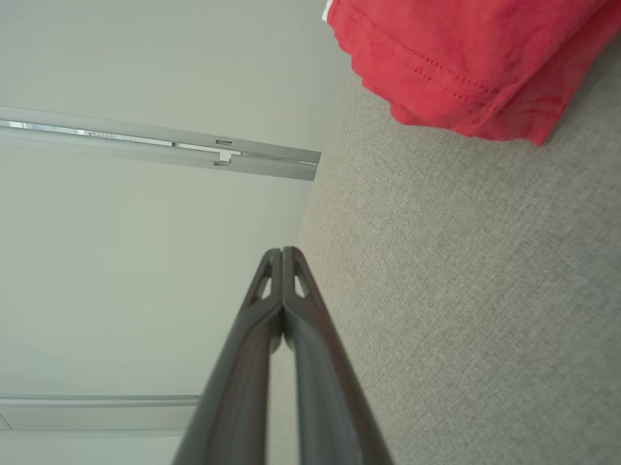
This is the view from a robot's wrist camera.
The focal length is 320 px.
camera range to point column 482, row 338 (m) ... 0.162
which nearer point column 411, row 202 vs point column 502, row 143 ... point column 502, row 143
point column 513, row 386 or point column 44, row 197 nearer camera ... point column 513, row 386
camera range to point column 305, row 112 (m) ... 0.661
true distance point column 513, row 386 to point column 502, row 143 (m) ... 0.110
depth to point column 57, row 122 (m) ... 0.553
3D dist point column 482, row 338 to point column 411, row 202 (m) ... 0.090
